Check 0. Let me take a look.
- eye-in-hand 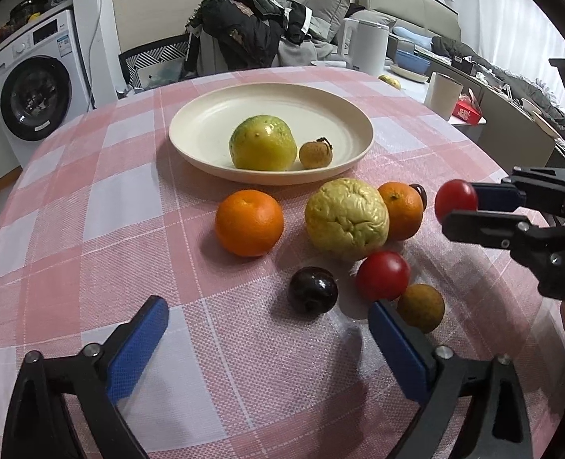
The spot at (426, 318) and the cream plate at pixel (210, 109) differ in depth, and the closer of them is the spot at (426, 318).
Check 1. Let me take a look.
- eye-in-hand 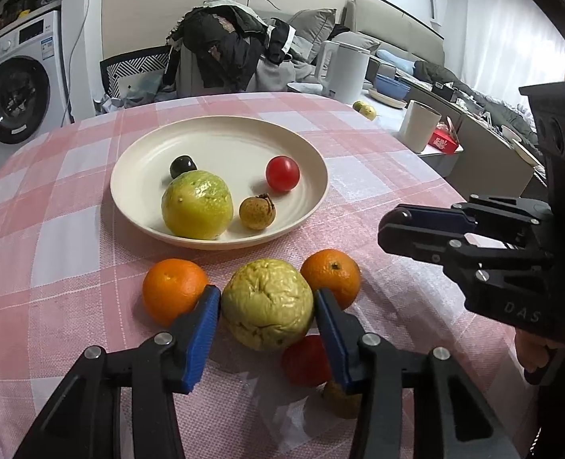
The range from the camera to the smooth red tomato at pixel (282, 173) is 226 mm.
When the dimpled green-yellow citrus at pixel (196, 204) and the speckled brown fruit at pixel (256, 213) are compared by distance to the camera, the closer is the dimpled green-yellow citrus.
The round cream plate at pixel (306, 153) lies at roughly 270 mm from the camera.
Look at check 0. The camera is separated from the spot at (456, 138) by 318 mm.
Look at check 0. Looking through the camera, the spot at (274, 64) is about 1092 mm away.
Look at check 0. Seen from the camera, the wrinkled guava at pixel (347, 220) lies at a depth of 129 mm.
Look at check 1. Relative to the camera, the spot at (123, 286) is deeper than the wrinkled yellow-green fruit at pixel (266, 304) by 54 mm.
